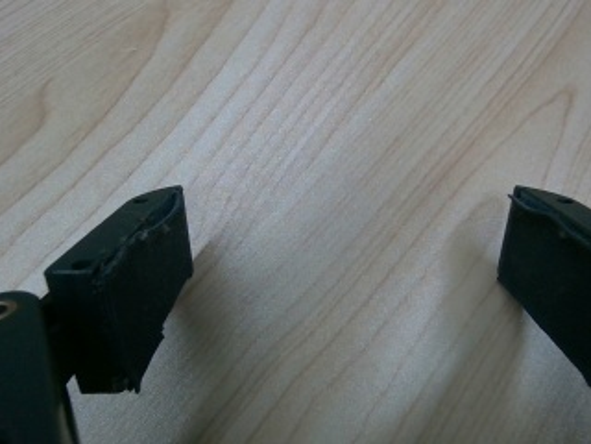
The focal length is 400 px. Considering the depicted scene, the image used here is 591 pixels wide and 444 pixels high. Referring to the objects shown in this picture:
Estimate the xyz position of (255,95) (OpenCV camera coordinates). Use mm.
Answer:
(-12, -39, 124)

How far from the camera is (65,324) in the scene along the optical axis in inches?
2.57

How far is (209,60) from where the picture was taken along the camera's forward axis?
0.428ft

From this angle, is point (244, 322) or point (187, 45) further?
point (187, 45)

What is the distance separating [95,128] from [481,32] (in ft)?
0.422

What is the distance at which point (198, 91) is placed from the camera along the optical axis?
126mm

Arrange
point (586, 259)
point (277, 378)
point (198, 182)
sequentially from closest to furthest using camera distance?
point (586, 259)
point (277, 378)
point (198, 182)

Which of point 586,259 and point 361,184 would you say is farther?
point 361,184

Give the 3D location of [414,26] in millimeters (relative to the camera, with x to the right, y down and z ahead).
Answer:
(41, -67, 134)

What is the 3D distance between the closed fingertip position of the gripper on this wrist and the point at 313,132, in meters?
0.035

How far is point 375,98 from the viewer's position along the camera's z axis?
122 millimetres

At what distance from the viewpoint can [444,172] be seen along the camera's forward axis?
0.363 feet

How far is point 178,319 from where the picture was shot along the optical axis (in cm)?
10.0

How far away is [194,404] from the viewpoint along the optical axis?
0.303ft

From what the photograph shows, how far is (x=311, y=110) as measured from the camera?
0.121 meters

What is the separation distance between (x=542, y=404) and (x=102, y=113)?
0.140 meters

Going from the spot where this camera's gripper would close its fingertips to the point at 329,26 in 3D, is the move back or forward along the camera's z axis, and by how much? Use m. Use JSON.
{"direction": "forward", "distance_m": 0.023}

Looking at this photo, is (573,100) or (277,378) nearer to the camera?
(277,378)

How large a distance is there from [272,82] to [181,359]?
85 mm

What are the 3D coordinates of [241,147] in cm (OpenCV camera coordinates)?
(-1.6, -2.2, 11.7)

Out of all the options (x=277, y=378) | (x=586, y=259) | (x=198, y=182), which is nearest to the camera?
(x=586, y=259)

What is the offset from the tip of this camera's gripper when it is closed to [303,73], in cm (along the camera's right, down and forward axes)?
(-1.4, -5.4, 1.5)

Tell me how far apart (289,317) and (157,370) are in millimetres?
33

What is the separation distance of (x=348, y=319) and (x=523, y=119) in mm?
81

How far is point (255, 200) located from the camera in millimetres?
111

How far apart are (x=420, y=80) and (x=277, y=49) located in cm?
4.7

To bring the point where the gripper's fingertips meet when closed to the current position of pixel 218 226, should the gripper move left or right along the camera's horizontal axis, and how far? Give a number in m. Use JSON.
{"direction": "left", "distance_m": 0.037}
